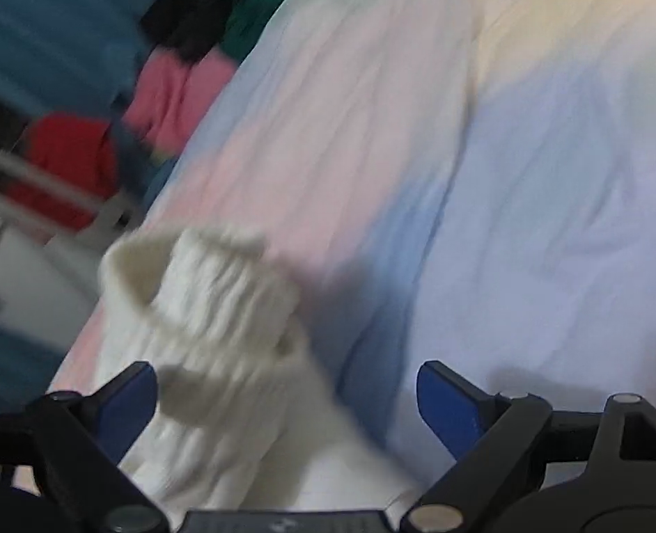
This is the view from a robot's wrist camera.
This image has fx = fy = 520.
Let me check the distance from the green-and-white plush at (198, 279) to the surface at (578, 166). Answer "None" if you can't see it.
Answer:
None
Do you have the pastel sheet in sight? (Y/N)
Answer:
Y.
